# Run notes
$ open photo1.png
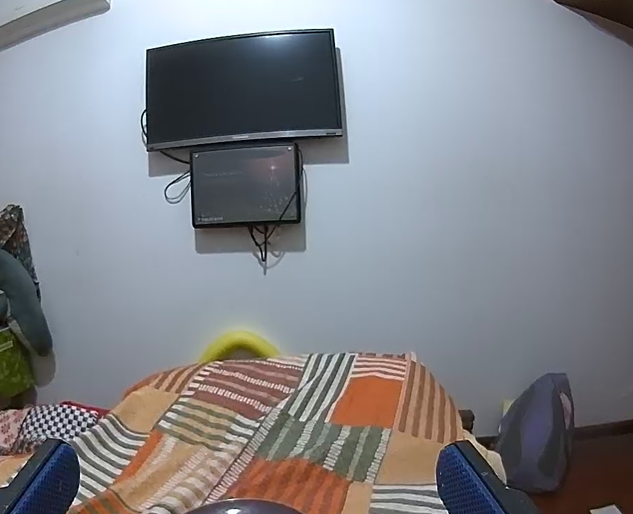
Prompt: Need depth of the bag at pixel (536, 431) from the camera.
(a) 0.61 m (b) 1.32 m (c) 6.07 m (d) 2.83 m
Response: b

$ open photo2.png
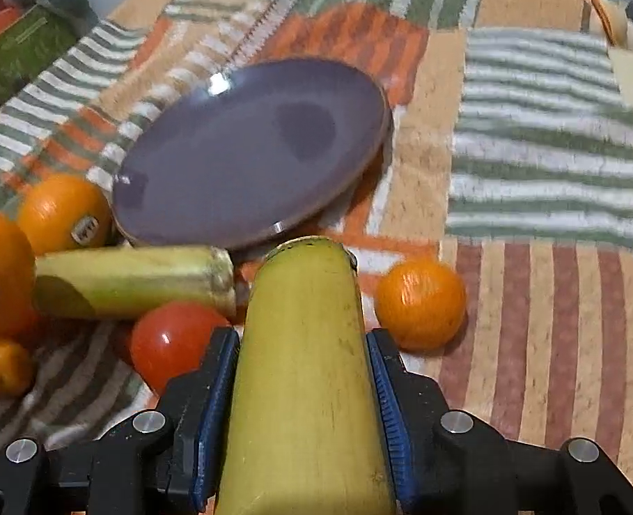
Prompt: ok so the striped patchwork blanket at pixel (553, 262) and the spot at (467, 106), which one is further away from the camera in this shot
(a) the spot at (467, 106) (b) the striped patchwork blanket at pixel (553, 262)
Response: a

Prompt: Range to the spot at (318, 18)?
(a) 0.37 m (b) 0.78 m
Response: a

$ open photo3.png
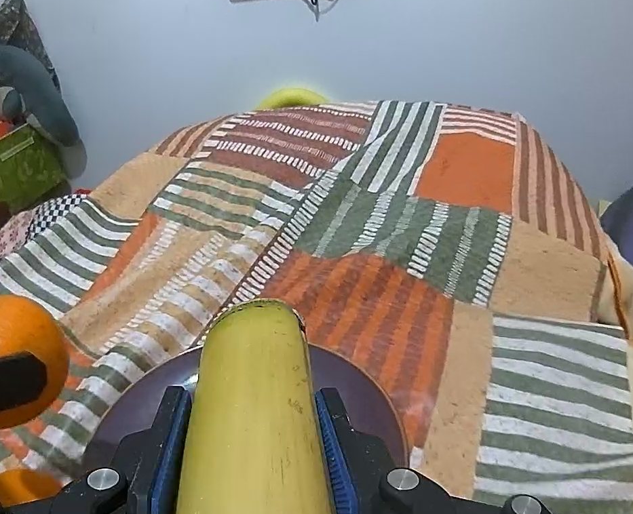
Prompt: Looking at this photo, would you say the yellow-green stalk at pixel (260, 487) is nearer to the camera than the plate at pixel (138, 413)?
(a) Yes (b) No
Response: a

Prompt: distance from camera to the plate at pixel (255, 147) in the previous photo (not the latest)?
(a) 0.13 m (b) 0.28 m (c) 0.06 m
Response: b

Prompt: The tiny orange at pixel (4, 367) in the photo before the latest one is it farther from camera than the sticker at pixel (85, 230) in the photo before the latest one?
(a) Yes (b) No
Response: b

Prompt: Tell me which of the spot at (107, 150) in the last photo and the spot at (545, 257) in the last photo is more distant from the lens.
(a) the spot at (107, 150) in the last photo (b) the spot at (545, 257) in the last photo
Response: a

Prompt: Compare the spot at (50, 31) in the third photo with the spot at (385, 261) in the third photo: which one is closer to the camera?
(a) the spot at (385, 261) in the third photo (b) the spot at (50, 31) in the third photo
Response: a

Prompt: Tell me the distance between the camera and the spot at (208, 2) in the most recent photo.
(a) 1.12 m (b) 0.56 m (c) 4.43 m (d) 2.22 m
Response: a

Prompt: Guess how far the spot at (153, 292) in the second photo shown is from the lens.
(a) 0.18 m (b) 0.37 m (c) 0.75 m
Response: a

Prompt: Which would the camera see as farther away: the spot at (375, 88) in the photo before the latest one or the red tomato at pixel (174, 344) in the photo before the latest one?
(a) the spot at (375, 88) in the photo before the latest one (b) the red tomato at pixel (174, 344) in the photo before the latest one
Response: a

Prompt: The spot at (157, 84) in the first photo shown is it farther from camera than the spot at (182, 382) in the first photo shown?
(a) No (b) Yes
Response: b

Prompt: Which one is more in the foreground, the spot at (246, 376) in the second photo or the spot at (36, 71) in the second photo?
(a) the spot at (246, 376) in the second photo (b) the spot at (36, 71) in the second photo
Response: a

